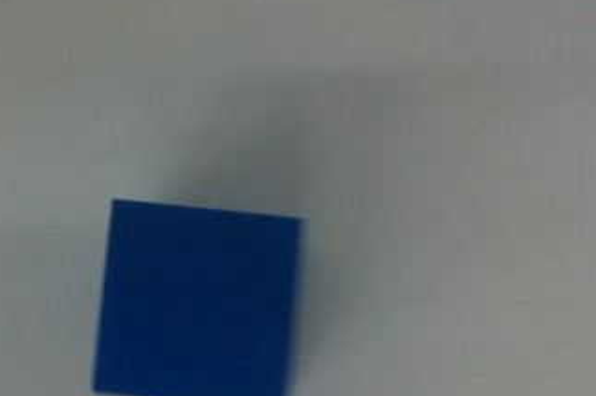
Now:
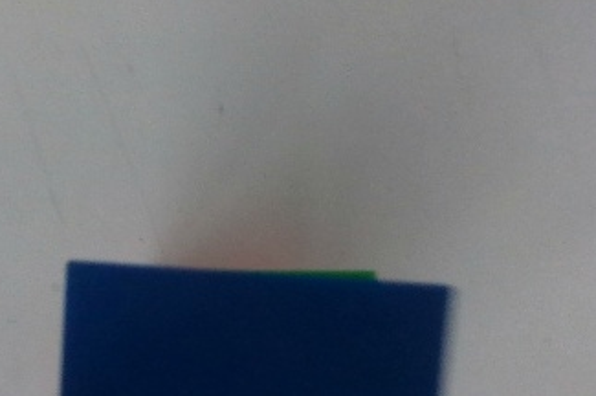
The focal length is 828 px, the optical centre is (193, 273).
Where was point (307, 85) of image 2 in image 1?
out of view
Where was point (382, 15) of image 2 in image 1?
out of view
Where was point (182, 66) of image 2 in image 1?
out of view
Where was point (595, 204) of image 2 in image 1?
out of view
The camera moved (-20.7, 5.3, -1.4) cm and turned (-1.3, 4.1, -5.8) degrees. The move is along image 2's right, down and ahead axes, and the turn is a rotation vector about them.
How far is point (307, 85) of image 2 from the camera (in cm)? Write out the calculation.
Same point in image 1: out of view, so can't triangulate
Estimated depth: about 27.1 cm
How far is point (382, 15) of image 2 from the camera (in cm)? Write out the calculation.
Same point in image 1: out of view, so can't triangulate
Estimated depth: about 27.4 cm
